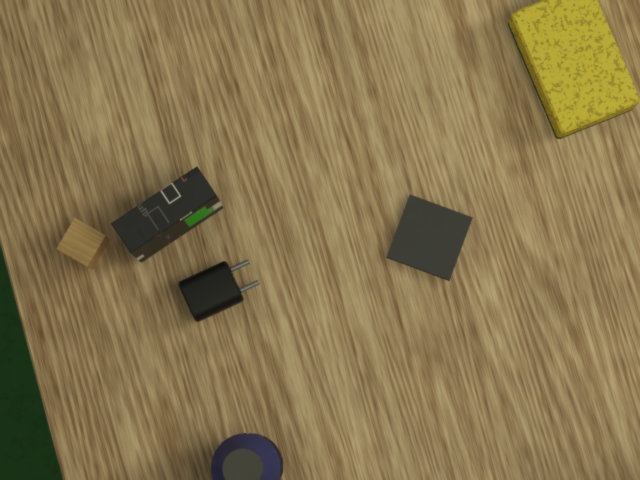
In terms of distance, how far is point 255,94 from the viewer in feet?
4.76

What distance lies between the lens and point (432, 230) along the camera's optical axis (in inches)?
56.11

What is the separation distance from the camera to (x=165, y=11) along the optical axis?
145.9 centimetres

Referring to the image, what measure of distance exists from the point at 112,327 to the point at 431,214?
281 millimetres

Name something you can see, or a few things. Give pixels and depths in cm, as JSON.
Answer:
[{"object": "cube", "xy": [83, 243], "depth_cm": 140.8}, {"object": "plug", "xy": [213, 290], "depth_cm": 140.6}]

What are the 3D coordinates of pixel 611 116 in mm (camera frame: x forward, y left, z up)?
(1428, -242, 103)

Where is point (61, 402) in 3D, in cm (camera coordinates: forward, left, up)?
(142.3, 21.4, -13.4)

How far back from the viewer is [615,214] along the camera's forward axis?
1.43 meters

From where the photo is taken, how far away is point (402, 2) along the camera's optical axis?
1.46 meters

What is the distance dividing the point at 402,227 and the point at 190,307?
0.614ft

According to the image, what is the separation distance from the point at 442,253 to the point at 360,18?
21.2 cm

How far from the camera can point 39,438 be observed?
7.353 feet

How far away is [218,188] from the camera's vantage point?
4.728 feet

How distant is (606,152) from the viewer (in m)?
1.44

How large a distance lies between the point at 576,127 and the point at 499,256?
0.407ft
